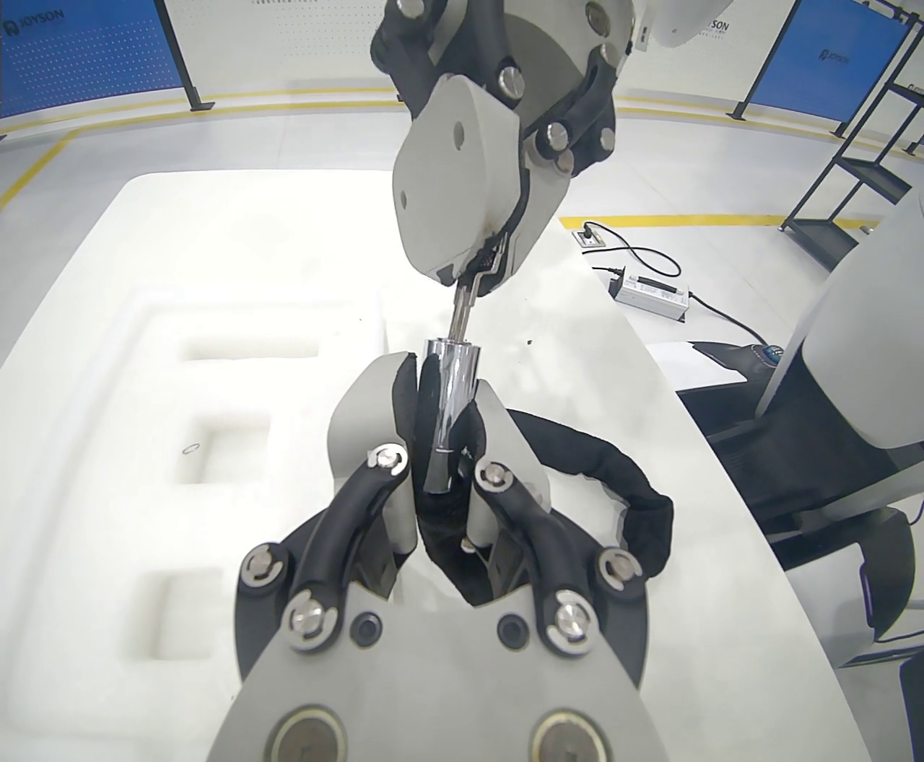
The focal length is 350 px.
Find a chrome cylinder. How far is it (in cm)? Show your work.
Pixel: (457, 358)
Opposite edges: (436, 493), (453, 340)
Size in pixels = sqrt((453 - 436)**2 + (493 - 340)**2) = 154 px
Physical size ~ 4.8 cm
Depth = focal length * physical size / size in pixels = 350 * 4.8 / 154 = 10.9 cm
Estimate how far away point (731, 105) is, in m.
2.942
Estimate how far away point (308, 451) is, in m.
0.217
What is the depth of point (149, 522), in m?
0.183
